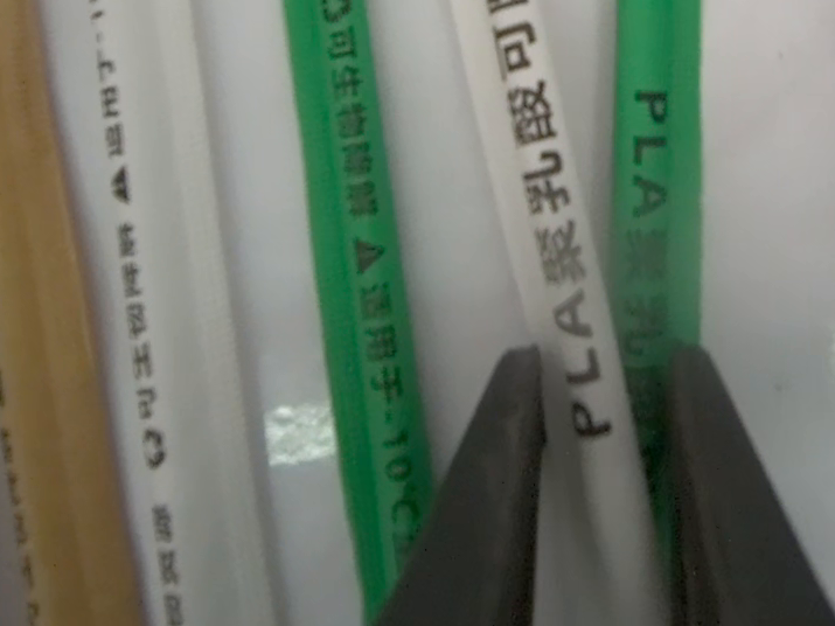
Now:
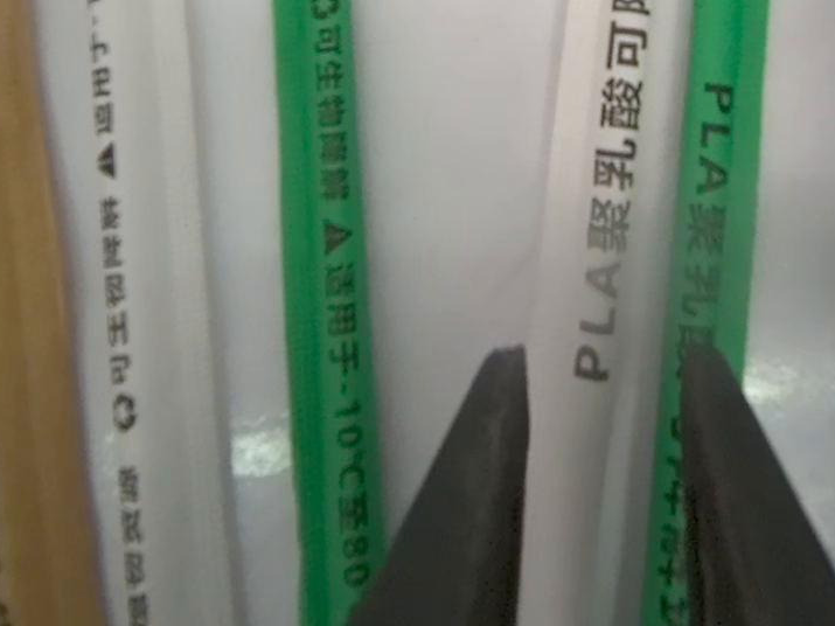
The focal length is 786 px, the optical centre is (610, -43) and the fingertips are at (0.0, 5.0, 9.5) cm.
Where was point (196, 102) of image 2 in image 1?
[210, 118]
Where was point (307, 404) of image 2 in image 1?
[353, 435]
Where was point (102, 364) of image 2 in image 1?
[129, 397]
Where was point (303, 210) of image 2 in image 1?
[331, 228]
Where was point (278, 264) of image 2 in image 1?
[310, 285]
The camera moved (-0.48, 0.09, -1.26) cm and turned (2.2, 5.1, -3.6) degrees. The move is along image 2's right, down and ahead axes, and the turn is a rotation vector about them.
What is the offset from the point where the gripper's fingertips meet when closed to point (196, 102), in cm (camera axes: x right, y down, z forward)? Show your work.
Same point in image 1: (210, 118)
Lens distortion: small
With the camera's turn undone = (210, 118) rotated by (-2.2, -5.1, 3.6) degrees = (103, 130)
Shift in x = 103 - 196 = -93 px
Pixels from centre = 103 - 610 = -507 px
Depth = (focal length × move right - pixels from centre × move ahead) / shift = (786 × (-0.48) - (-507) × (-1.26)) / (-93) = (-377.28 - 638.82) / (-93) = -1016.1 / (-93) = 10.9 cm
Right of the camera = (x - centre x) × depth / focal length = (196 - 610) × 10.9 / 786 = -5.7 cm
Down from the camera = (y - centre y) × depth / focal length = (102 - (-43)) × 10.9 / 786 = 2.0 cm
Offset = (right, down, depth) - fingertips = (-5.7, 2.0, 10.9) - (0.0, 5.0, 9.5) = (-5.7, -3.0, 1.4) cm
Between the fingers? no
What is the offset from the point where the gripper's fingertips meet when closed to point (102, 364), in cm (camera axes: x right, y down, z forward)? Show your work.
Same point in image 1: (129, 397)
Lens distortion: small
With the camera's turn undone = (129, 397) rotated by (-2.2, -5.1, 3.6) degrees = (-17, 431)
Shift in x = -17 - 102 = -119 px
Pixels from centre = -17 - 610 = -627 px
Depth = (focal length × move right - pixels from centre × move ahead) / shift = (786 × (-0.48) - (-627) × (-1.26)) / (-119) = (-377.28 - 790.02) / (-119) = -1167.3 / (-119) = 9.8 cm
Right of the camera ≈ -6.4 cm
Down from the camera ≈ 4.8 cm
Offset = (right, down, depth) - fingertips = (-6.4, 4.8, 9.8) - (0.0, 5.0, 9.5) = (-6.4, -0.2, 0.3) cm
Between the fingers? no
